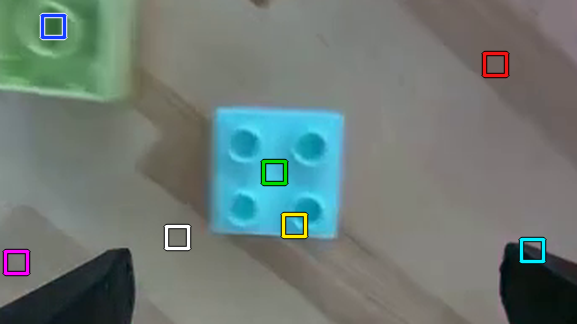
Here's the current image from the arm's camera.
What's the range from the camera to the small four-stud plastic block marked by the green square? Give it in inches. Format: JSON {"estimate_in": 5.4}
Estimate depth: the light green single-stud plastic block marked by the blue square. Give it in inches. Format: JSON {"estimate_in": 5.3}
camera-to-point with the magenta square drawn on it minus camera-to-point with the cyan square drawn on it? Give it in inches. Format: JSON {"estimate_in": 2.5}
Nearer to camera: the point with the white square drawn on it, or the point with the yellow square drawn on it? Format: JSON {"estimate": "point with the yellow square drawn on it"}
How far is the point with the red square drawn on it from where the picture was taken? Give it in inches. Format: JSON {"estimate_in": 5.9}
